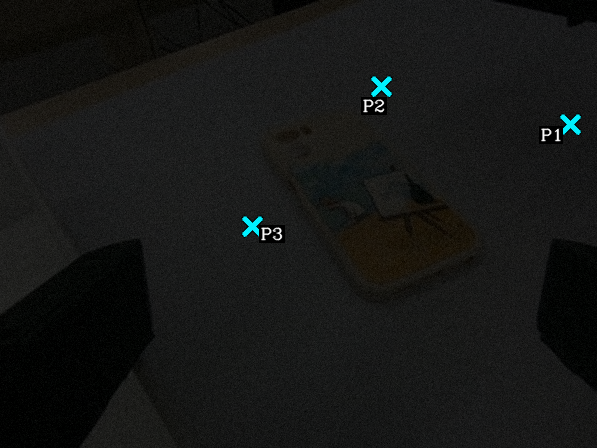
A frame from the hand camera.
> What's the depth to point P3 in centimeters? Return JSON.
{"value_cm": 26.0}
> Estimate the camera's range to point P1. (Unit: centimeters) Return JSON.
{"value_cm": 33.3}
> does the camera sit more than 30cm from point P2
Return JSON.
{"value": true}
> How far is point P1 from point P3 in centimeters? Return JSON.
{"value_cm": 28.3}
